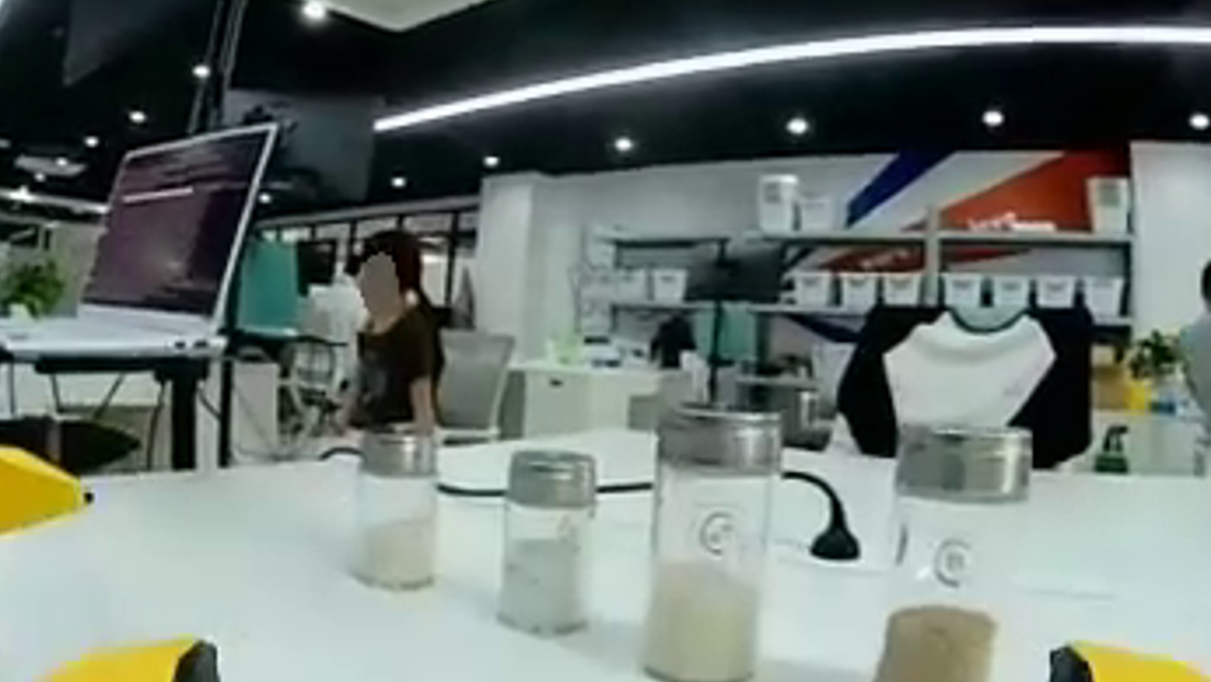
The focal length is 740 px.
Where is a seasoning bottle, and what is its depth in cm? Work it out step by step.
Location: (715, 456)
Edge pixels: (654, 544), (765, 552)
Span in the image = sqrt((765 - 654)^2 + (552 - 544)^2) = 111 px
True span: about 4.8 cm
Distance = focal length * true span / span in the image = 740 * 4.8 / 111 = 32.0 cm
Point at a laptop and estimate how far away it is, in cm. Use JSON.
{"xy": [187, 194], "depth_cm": 75.0}
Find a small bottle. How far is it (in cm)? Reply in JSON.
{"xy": [551, 484], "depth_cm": 35.2}
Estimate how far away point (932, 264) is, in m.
4.698
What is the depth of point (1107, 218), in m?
4.137
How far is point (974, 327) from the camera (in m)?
1.169
